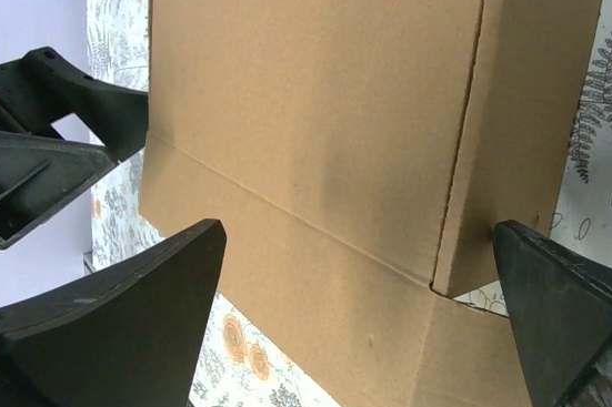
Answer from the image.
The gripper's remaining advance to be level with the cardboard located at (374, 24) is 54 millimetres.
